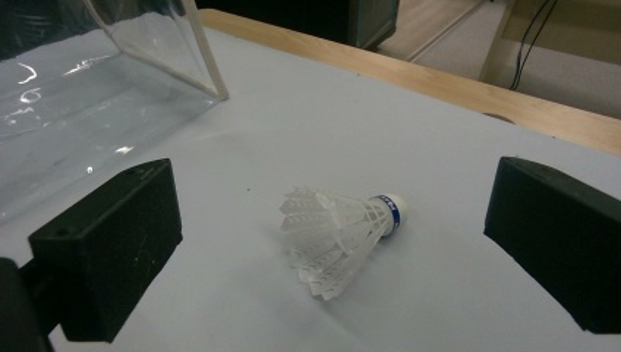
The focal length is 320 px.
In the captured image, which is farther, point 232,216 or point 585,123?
point 585,123

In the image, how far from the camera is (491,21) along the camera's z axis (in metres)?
2.259

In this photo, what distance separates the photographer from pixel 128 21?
34.7 cm

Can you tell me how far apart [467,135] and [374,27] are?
1.653 meters

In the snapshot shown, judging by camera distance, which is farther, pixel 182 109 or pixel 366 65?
pixel 366 65

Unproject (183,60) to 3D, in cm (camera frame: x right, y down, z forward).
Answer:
(-13.1, -11.9, 32.9)

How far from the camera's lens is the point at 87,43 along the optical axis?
0.455m

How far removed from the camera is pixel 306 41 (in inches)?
18.68

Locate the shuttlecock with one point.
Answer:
[340,239]

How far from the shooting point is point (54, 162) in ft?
0.907

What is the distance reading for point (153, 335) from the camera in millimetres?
174

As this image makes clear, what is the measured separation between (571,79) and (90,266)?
222.4cm

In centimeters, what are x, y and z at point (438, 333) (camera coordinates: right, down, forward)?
(6.9, 8.5, 17.1)

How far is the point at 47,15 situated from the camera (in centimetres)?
40.2

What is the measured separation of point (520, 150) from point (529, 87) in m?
1.741

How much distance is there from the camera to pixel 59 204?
9.46 inches

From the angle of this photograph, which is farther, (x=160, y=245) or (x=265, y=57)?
(x=265, y=57)

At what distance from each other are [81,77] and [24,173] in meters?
0.169
